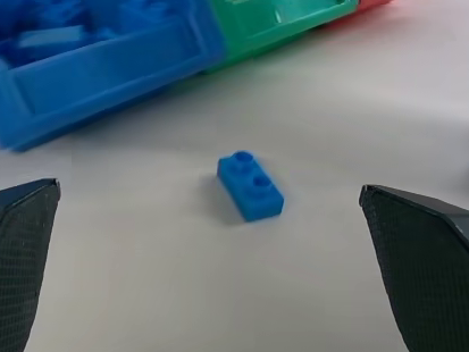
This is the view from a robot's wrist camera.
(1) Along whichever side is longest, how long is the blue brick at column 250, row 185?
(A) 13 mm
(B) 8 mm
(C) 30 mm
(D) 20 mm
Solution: (C)
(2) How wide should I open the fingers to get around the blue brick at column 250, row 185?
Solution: 17 mm.
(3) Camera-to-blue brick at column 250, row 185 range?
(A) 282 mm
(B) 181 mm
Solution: (B)
